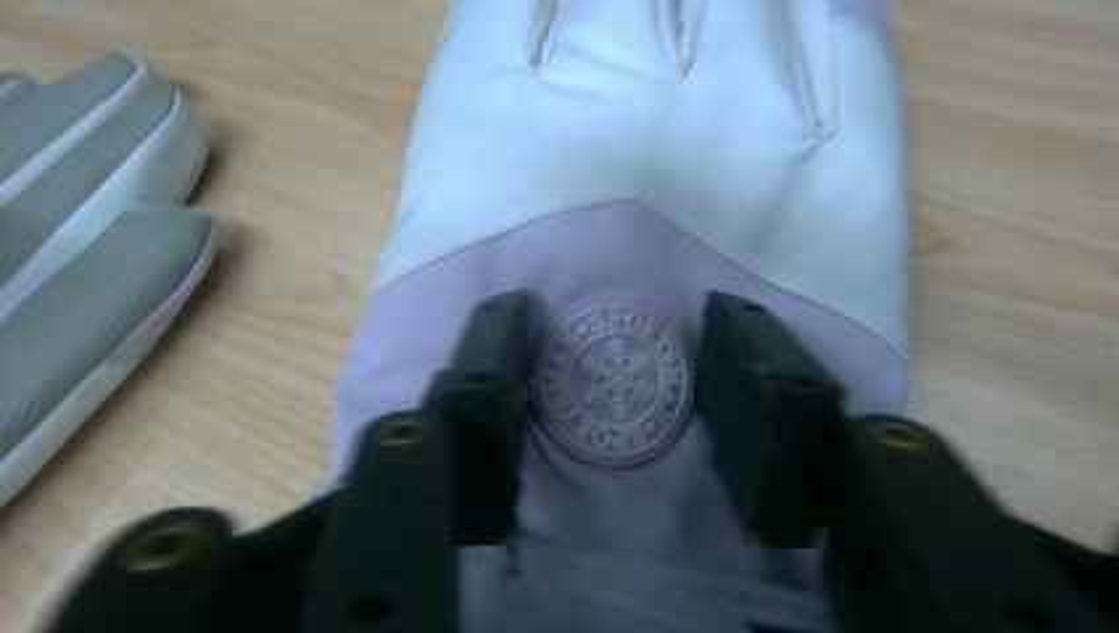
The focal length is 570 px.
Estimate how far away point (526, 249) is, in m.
0.095
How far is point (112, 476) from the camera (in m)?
0.131
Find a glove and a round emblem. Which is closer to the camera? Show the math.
Glove: pixel (106, 251), depth: about 13.4 cm
Round emblem: pixel (616, 373), depth: about 9.0 cm
Comparison: 9.0 < 13.4
Answer: round emblem
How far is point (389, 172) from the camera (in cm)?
16.0
